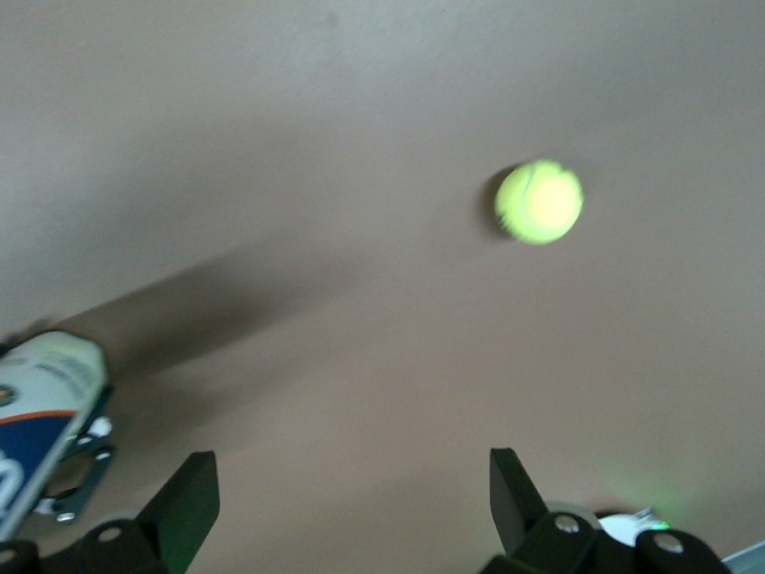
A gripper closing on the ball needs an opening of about 2.6 in.
